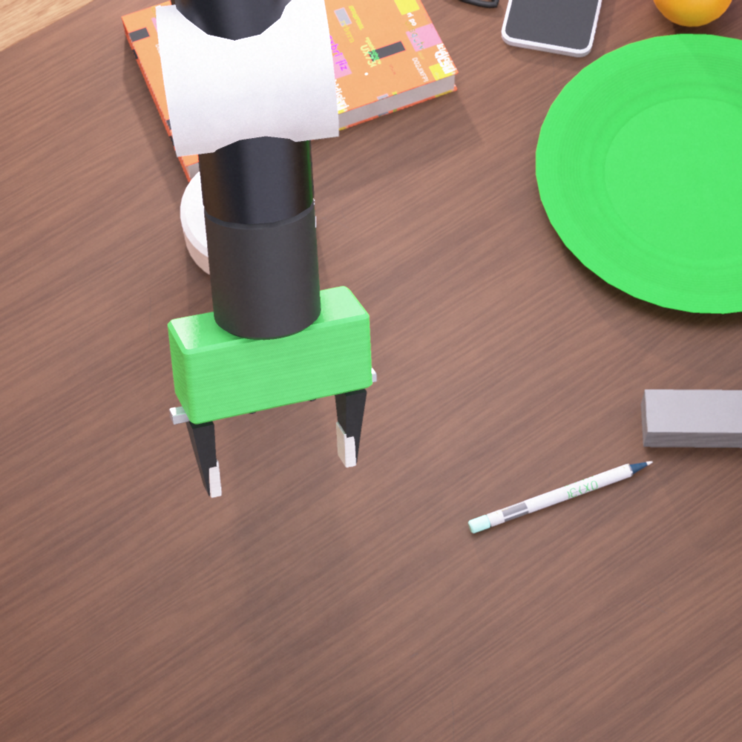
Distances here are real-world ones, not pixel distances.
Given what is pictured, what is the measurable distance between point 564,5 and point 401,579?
49.6 centimetres

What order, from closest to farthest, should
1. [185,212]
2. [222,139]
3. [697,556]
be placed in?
[222,139] → [697,556] → [185,212]

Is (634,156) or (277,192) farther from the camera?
(634,156)

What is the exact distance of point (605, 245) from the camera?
132.9 cm

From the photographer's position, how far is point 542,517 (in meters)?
1.245

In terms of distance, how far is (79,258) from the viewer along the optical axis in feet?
4.412

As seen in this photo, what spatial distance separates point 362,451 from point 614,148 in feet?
1.034

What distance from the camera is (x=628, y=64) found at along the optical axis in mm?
1401

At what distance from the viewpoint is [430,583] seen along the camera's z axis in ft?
4.016

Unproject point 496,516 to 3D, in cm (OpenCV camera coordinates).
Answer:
(8.5, 9.9, 123.6)

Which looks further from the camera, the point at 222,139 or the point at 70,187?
the point at 70,187

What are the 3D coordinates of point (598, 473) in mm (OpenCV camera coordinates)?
(158, 71, 1259)

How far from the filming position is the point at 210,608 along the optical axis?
1218 millimetres

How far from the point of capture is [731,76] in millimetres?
1398

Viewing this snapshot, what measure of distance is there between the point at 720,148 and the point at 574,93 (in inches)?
4.66

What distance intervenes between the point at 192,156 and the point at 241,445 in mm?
233

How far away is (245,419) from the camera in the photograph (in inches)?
50.48

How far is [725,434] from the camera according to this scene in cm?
124.7

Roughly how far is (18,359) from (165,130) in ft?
0.722

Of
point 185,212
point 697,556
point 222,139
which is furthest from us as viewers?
point 185,212

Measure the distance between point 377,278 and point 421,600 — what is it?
0.252 meters

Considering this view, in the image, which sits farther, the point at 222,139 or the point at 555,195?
the point at 555,195

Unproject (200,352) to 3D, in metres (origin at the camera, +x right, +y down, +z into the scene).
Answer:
(-0.089, -0.009, 0.944)
